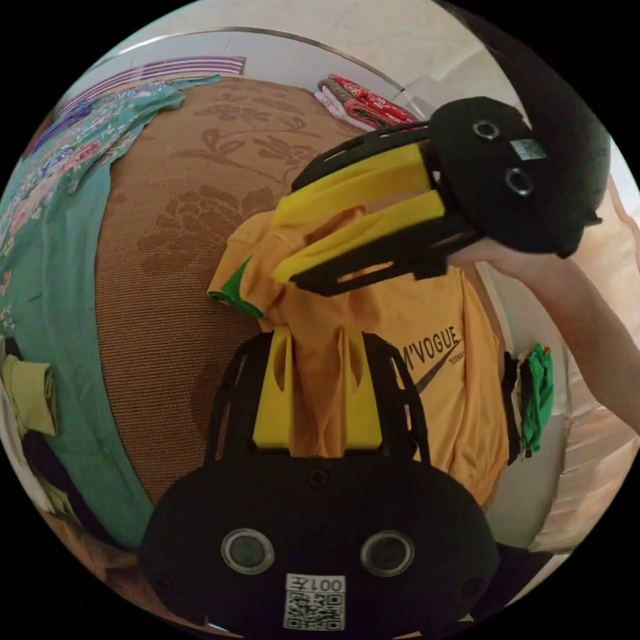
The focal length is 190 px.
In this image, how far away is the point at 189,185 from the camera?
192 millimetres

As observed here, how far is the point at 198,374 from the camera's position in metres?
0.145

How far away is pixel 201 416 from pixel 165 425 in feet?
0.112

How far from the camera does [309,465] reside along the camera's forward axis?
48mm

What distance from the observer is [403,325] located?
268 mm

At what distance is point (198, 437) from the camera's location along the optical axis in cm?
12.6

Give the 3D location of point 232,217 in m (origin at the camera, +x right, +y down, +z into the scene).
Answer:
(-0.108, -0.128, 0.209)

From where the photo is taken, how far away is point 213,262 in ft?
0.599

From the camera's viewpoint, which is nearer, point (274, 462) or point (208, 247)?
point (274, 462)

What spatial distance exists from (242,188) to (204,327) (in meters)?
0.207

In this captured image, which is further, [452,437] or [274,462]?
[452,437]

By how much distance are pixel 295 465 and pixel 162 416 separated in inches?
5.79

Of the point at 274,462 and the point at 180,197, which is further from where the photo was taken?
the point at 180,197

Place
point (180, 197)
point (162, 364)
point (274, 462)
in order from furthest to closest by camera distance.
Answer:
1. point (180, 197)
2. point (162, 364)
3. point (274, 462)

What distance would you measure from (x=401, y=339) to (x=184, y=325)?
25.8cm

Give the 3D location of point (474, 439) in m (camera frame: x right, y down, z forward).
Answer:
(0.299, 0.226, 0.258)

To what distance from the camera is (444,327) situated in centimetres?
32.1

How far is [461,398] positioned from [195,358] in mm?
403

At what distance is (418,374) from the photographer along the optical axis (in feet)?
0.815

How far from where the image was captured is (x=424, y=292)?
1.077 feet

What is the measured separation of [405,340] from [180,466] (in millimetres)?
297

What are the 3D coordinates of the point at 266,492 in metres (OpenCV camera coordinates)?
(-0.015, 0.048, 0.040)

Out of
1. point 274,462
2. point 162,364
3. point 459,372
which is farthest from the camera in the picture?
point 459,372
